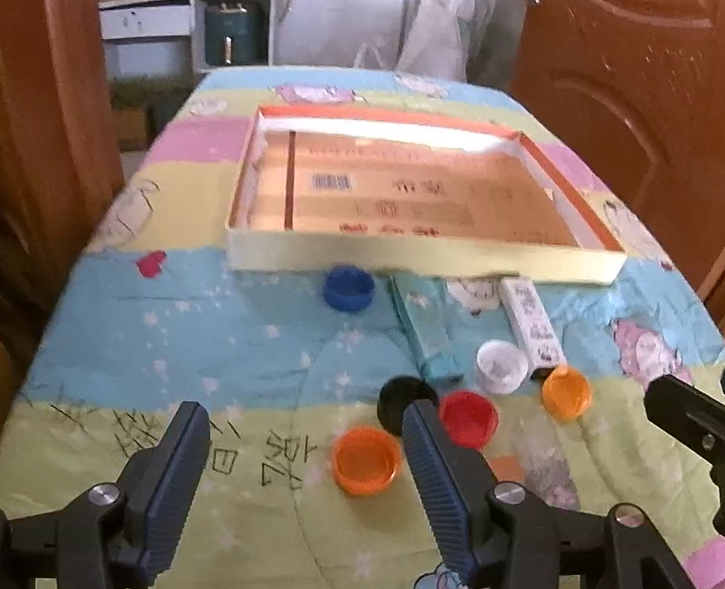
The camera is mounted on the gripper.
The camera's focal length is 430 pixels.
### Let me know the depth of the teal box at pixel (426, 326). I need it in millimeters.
Roughly 242 millimeters from the viewpoint.

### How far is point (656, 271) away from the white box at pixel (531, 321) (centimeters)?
It comes to 20.9 centimeters.

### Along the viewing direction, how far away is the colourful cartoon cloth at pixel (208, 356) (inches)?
About 8.4 inches.

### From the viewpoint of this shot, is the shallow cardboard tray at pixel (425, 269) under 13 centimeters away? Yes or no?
no

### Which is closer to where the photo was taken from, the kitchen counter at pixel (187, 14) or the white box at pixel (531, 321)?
The white box is the nearer one.

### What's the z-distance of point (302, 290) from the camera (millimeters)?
I'd say 262 millimeters.

